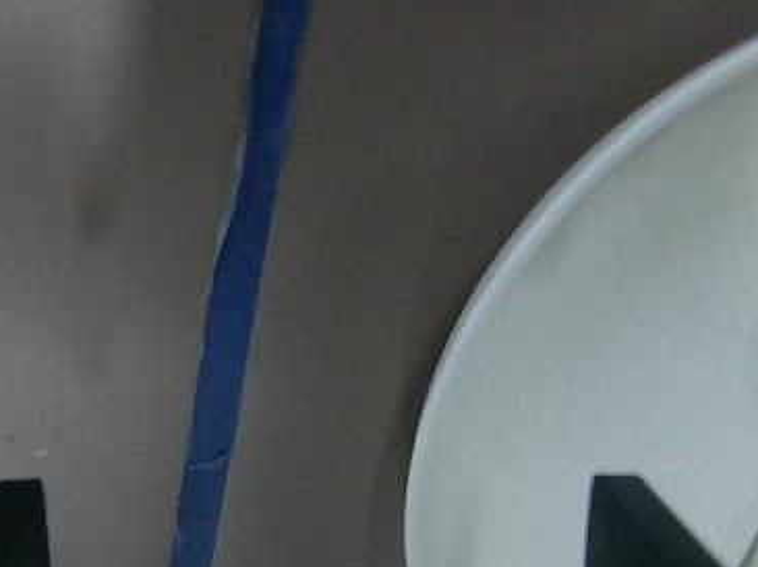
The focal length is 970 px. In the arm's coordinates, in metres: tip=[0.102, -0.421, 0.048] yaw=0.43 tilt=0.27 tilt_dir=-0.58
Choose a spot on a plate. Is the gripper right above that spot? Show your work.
Plate: pixel (647, 330)
Spot straight below the gripper: (267, 348)
Offset right in the image ≈ 0.086 m
Offset up in the image ≈ -0.003 m
Image right, in the arm's axes = (cos(yaw), sin(yaw)) = (cos(0.43), sin(0.43)) = (0.909, 0.417)
Image up, in the arm's axes = (-sin(yaw), cos(yaw)) = (-0.417, 0.909)
Move = offset right × image right + offset up × image up = 0.086 × (0.909, 0.417) + (-0.003) × (-0.417, 0.909) = (0.079, 0.033) m
Target = tip + move = (0.102, -0.421) + (0.079, 0.033) = (0.181, -0.388) m
Length of the move = √(0.079² + 0.033²) = 0.086 m
Lined up (within 0.02 m)? 0.086 ≥ 0.02, so no
